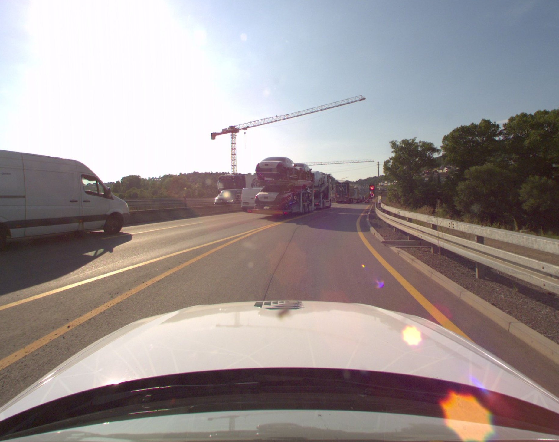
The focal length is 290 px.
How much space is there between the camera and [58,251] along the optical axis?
24.7 feet

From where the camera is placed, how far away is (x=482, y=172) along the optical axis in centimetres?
7941

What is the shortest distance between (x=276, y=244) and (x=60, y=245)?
617 centimetres

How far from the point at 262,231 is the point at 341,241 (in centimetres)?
349

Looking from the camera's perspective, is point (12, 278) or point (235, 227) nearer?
point (12, 278)

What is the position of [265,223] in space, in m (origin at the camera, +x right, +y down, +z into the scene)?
(-0.75, 0.07, 14.84)

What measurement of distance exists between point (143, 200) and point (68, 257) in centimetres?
2207

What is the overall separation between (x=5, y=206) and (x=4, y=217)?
0.88 feet

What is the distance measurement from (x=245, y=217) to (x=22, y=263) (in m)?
12.6

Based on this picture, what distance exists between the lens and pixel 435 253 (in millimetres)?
7069

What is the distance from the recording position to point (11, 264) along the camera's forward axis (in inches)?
247

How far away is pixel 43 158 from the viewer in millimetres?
8240

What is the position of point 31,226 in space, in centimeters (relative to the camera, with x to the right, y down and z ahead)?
(-674, 14, 789)

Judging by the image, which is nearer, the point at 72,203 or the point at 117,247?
the point at 117,247

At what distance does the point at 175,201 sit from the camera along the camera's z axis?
104 ft

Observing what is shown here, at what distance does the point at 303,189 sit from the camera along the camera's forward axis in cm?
2241

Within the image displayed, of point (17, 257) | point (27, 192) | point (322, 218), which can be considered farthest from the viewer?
point (322, 218)

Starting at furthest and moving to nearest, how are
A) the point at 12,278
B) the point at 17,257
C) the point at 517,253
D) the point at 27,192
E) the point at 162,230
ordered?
the point at 162,230 → the point at 27,192 → the point at 17,257 → the point at 12,278 → the point at 517,253

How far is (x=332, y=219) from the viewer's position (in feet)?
57.3

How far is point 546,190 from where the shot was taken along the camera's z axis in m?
69.4

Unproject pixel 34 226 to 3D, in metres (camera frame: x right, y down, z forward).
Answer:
(-6.71, 0.13, 7.97)

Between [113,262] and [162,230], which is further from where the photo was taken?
[162,230]

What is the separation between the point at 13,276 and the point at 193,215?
13944 millimetres
